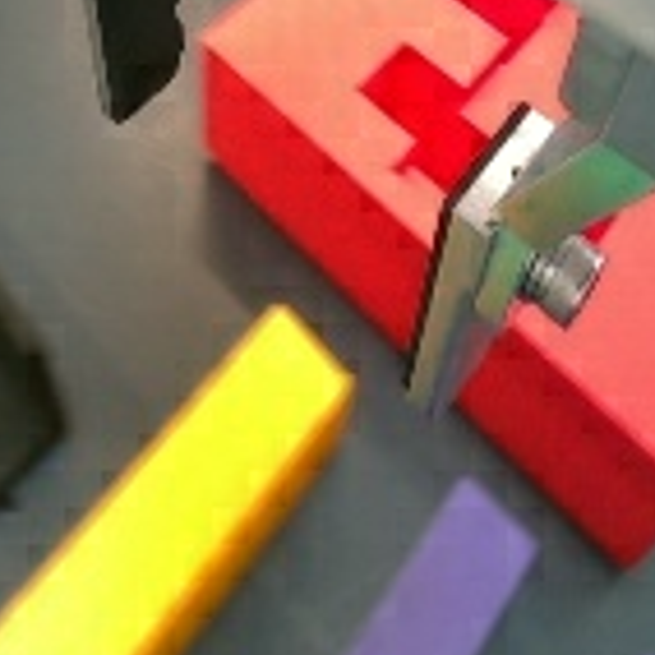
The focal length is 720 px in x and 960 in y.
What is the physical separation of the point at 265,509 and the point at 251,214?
127 millimetres

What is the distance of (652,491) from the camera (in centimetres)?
25.3

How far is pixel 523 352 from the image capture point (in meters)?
0.264

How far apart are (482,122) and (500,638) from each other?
160 millimetres

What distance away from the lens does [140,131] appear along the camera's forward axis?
1.165 feet

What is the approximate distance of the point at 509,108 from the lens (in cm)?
32.6

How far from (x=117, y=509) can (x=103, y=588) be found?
2.0cm

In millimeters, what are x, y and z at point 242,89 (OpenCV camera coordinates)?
(-37, -76, 307)

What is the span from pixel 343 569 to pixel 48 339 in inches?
5.65

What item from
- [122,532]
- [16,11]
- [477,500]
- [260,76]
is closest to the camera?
[122,532]

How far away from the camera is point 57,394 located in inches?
10.23

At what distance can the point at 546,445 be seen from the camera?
27.8 centimetres

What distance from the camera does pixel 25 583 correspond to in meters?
0.251

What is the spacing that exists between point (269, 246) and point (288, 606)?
0.127 m

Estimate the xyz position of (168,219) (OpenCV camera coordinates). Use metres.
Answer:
(-0.075, -0.038, 0.333)

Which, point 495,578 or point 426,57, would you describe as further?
point 426,57

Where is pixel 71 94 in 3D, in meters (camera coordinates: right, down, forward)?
(-0.132, -0.091, 0.361)

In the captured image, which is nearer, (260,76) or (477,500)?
(477,500)

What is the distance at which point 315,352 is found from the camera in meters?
0.267

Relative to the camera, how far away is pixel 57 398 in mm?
261

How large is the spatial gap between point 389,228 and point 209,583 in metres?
0.121

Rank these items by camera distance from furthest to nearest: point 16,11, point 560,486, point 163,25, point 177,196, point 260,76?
1. point 16,11
2. point 177,196
3. point 260,76
4. point 560,486
5. point 163,25

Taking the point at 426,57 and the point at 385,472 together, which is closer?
the point at 385,472
